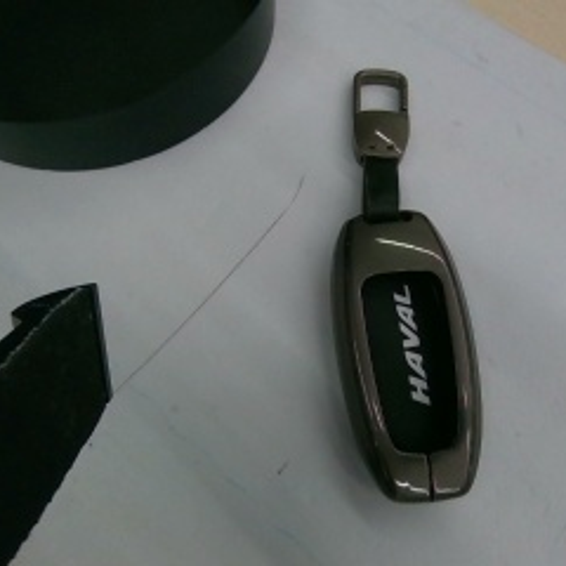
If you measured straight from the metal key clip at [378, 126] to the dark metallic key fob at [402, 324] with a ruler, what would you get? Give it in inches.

3.0

